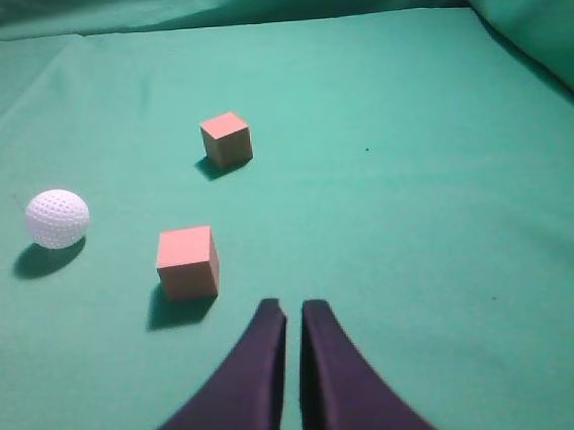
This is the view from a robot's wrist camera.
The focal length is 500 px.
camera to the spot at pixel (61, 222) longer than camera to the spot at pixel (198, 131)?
no

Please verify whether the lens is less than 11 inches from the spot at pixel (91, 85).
no

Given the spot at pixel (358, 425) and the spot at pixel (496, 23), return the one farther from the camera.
the spot at pixel (496, 23)

